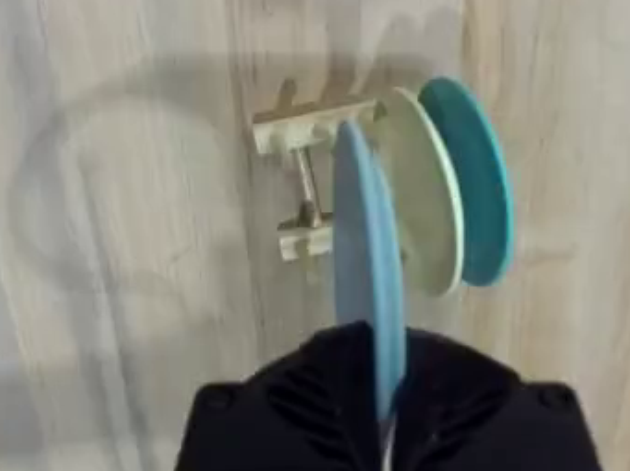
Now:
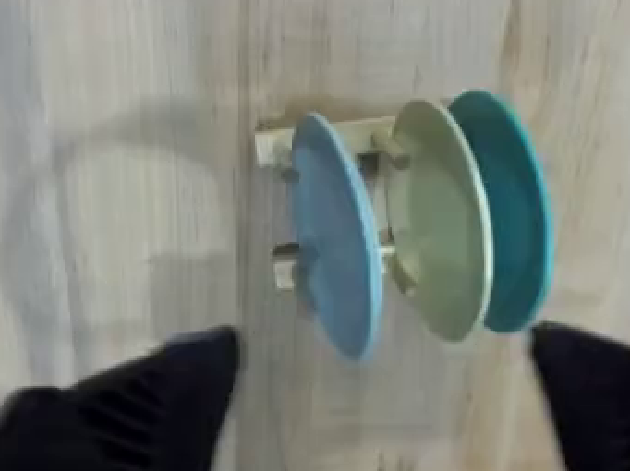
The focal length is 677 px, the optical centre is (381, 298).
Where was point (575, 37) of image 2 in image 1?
[526, 25]
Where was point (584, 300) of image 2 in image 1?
[557, 256]
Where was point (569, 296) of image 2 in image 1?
[542, 254]
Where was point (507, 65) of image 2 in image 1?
[467, 58]
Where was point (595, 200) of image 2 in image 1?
[559, 167]
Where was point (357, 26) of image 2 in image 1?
[331, 37]
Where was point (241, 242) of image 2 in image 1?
[249, 234]
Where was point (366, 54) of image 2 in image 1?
[342, 60]
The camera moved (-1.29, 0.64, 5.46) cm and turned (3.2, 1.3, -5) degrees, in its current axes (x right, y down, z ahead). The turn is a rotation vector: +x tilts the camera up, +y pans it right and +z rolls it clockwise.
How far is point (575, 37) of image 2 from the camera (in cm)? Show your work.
Match in image 1: (526, 25)
Lens distortion: small
With the camera's turn undone = (526, 25) rotated by (-3.2, -1.3, 5) degrees = (528, 82)
Shift in x = 528 - 575 = -47 px
Pixels from centre = 528 - 381 = 147 px
Depth = (focal length * move right - pixels from centre * move ahead) / shift = (677 * (-1.29) - 147 * 5.46) / (-47) = (-873.33 - 802.62) / (-47) = -1675.95 / (-47) = 35.7 cm
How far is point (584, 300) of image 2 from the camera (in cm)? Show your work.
Match in image 1: (557, 256)
Lens distortion: small
With the camera's turn undone = (557, 256) rotated by (-3.2, -1.3, 5) degrees = (542, 309)
Shift in x = 542 - 584 = -42 px
Pixels from centre = 542 - 381 = 161 px
Depth = (focal length * move right - pixels from centre * move ahead) / shift = (677 * (-1.29) - 161 * 5.46) / (-42) = (-873.33 - 879.06) / (-42) = -1752.39 / (-42) = 41.7 cm
